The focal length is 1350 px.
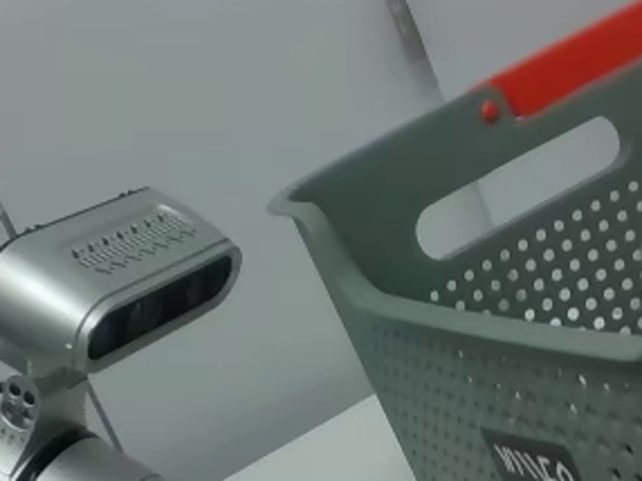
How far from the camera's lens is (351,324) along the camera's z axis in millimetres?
540

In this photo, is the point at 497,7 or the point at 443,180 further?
the point at 497,7

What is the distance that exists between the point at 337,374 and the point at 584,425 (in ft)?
1.746

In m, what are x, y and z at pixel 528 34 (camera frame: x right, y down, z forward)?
(0.119, -0.118, 0.814)

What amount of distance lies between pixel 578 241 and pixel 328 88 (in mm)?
297

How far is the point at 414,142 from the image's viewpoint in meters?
0.604

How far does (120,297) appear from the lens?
0.440 meters

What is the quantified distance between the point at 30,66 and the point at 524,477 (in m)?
0.488

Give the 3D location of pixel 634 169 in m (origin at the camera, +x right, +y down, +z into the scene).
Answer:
(0.144, -0.032, 0.648)

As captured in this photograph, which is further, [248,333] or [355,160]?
[248,333]

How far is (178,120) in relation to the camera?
87.0 centimetres

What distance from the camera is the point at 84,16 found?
842 millimetres

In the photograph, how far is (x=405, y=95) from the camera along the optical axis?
0.914 meters

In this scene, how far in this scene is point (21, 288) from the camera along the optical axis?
17.37 inches

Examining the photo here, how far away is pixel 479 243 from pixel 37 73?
0.344 meters

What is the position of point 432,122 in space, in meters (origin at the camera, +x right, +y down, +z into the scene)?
(0.048, -0.051, 0.609)

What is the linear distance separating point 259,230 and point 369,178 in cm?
31.1

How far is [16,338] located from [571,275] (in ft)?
0.955

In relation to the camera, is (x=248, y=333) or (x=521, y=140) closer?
(x=521, y=140)

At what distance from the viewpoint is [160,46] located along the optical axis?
86.0cm

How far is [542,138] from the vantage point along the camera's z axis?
0.626m
